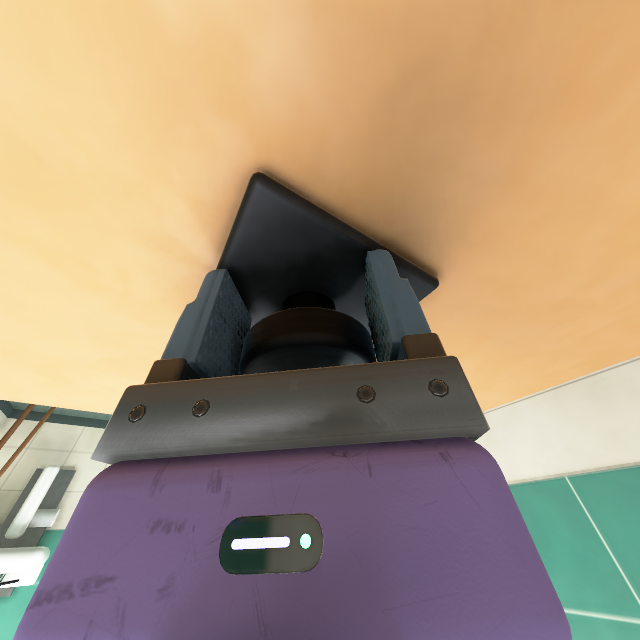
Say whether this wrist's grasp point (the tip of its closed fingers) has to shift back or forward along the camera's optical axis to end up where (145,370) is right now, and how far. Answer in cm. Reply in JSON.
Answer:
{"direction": "forward", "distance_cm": 7.6}

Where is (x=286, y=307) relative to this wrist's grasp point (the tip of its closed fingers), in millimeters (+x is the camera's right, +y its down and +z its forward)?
(-9, 9, 6)

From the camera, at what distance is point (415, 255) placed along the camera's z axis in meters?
0.130

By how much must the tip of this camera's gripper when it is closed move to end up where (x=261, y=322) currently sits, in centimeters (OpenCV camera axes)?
(-1.6, 1.7, -2.3)

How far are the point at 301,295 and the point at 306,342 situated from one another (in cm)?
4.5

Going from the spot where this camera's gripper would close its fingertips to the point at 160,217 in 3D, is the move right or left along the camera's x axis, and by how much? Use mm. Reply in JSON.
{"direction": "left", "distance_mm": 61}

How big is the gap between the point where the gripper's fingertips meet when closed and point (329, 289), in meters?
0.015

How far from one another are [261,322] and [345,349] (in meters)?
0.038

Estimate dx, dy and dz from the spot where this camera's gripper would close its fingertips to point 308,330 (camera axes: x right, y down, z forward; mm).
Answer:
(5, 20, -34)

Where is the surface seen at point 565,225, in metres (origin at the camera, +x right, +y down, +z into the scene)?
(0.119, -0.046, 0.120)

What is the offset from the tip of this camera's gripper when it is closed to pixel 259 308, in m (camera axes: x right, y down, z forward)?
(-0.026, 0.010, 0.014)

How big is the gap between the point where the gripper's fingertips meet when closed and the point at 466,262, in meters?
0.091

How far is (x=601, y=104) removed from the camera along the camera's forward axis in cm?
8.6

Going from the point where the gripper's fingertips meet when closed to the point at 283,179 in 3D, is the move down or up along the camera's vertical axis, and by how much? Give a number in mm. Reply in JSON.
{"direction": "up", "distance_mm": 40}

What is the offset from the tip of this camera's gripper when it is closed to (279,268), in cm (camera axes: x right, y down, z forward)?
(-1.1, -0.9, -0.7)

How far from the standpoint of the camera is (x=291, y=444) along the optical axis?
57 mm

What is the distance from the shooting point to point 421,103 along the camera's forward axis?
83 millimetres

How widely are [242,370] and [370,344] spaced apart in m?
0.058

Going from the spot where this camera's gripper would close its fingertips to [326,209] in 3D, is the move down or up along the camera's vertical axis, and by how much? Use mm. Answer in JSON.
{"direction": "up", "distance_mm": 33}

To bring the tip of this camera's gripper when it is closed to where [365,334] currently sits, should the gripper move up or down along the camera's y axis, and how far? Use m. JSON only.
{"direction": "down", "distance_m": 0.023}
